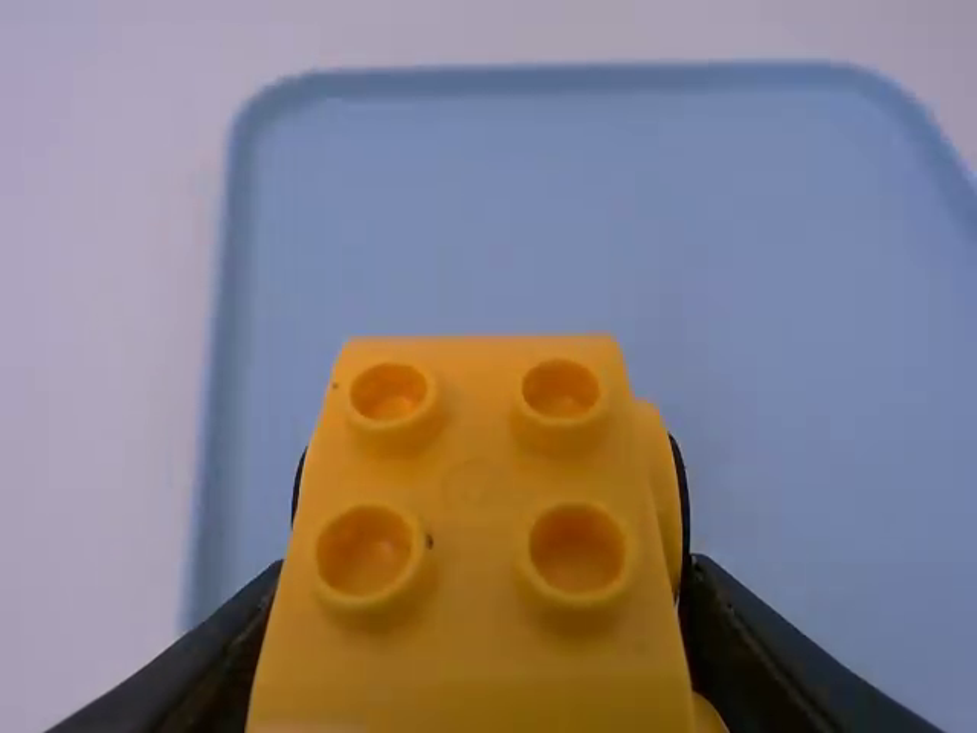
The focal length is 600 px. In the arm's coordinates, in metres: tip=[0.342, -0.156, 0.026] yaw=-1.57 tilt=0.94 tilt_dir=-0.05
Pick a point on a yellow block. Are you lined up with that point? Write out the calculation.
Yellow block: pixel (480, 576)
Going straight down, the gripper lands at: (494, 593)
Offset right in the image: about -0.003 m
Offset up in the image: about -0.003 m
Image right, in the arm's axes = (cos(yaw), sin(yaw)) = (cos(-1.57), sin(-1.57)) = (0.001, -1.000)
Image up, in the arm's axes = (-sin(yaw), cos(yaw)) = (1.000, 0.001)
Move = offset right * image right + offset up * image up = -0.003 * (0.001, -1.000) + (-0.003) * (1.000, 0.001) = (-0.003, 0.003) m
Target = tip + move = (0.342, -0.156) + (-0.003, 0.003) = (0.339, -0.153) m
Length of the move = sqrt((-0.003)^2 + 0.003^2) = 0.004 m
Lined up (within 0.02 m)? 0.004 < 0.02, so yes
